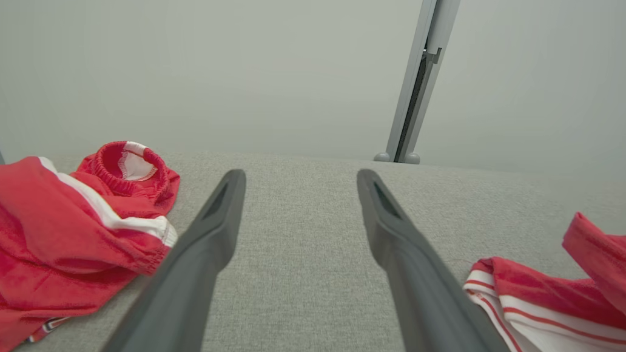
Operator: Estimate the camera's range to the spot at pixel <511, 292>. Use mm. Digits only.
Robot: 215
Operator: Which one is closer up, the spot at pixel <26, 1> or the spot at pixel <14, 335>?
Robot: spot at pixel <14, 335>
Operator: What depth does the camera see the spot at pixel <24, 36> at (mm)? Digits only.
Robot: 566
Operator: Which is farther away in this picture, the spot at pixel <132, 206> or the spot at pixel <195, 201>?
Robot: spot at pixel <195, 201>
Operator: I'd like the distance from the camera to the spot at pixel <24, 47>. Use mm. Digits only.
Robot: 576
